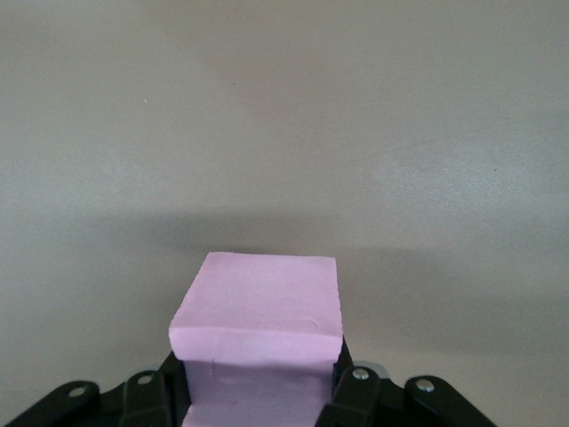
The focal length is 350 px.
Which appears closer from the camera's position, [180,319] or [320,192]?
[180,319]

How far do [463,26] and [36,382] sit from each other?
477 millimetres

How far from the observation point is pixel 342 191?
0.276 meters

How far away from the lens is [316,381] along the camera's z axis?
12.0 cm

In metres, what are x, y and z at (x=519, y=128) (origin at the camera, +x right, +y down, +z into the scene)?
(0.176, -0.065, 0.257)

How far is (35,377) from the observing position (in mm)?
316

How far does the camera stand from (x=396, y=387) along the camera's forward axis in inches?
4.41

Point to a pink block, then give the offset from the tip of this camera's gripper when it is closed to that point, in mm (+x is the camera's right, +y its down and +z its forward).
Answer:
(258,325), offset (1, -22, -46)

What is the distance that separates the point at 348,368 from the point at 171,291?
0.217m

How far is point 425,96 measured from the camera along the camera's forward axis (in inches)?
10.44

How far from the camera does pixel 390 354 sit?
27.5 cm

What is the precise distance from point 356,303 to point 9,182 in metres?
0.329

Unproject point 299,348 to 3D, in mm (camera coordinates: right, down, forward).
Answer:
(4, 45, 115)

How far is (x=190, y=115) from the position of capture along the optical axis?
0.289m

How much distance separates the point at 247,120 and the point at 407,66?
0.436ft

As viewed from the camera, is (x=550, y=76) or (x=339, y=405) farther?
(x=550, y=76)

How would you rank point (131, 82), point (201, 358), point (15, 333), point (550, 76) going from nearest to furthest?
point (201, 358) < point (550, 76) < point (131, 82) < point (15, 333)

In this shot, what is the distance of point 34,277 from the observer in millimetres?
314
